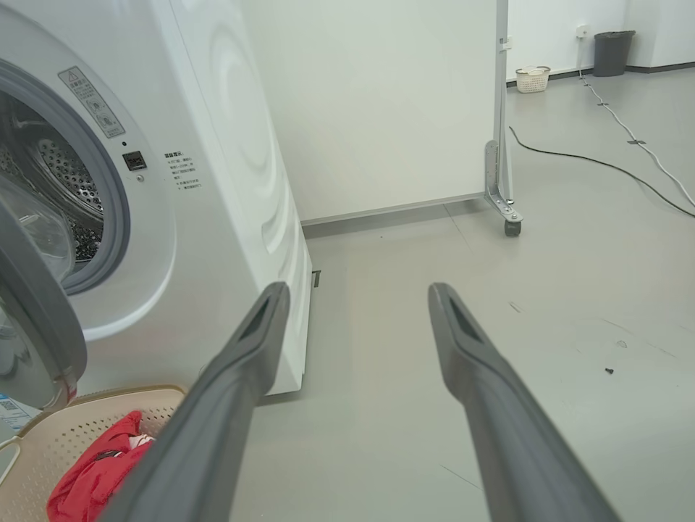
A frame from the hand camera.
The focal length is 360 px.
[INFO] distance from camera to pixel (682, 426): 491 mm.
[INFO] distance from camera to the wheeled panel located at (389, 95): 987 mm.
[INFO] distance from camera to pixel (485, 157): 1089 mm.
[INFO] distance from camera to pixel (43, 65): 384 mm.
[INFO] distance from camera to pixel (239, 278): 517 mm.
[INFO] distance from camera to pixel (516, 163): 1496 mm.
